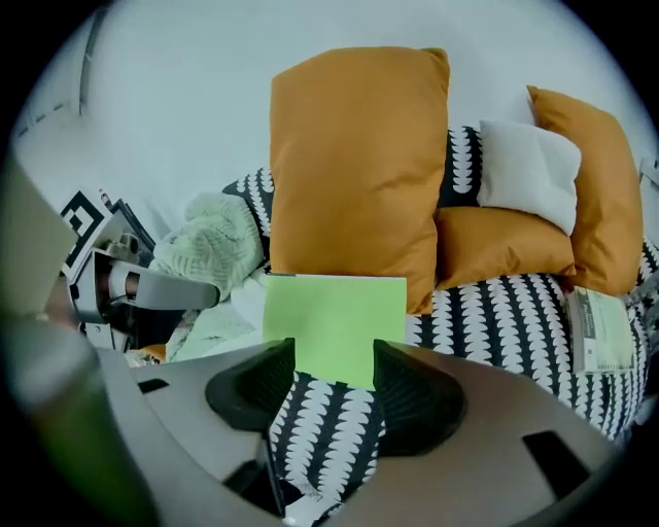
1. Find the distance between the spot at pixel column 319, row 310 and the spot at pixel column 449, row 243.
a) 13.8 cm
b) 54.4 cm
c) 27.4 cm
c
2. Next, the distance between the spot at pixel column 360, row 258 and the spot at pixel column 387, row 265.
a) 6.7 cm
b) 1.7 cm
c) 2.6 cm
d) 4.2 cm
d
3. What depth would a depth sensor at the camera report for the spot at pixel column 387, row 265?
a) 76.8 cm
b) 22.7 cm
c) 51.1 cm
d) 34.0 cm
b
4. what's the real distance the spot at pixel column 377, row 194 to the spot at pixel column 474, row 241
a) 76.4 cm
b) 32.6 cm
c) 21.3 cm
d) 49.9 cm
c
5. Which object lies further away from the lens, the spot at pixel column 377, row 194 or the spot at pixel column 474, row 241?
a) the spot at pixel column 377, row 194
b) the spot at pixel column 474, row 241
b
6. From the camera, how far is the spot at pixel column 360, row 258?
a) 22.8 cm
b) 69.3 cm
c) 120.8 cm
d) 39.8 cm
a
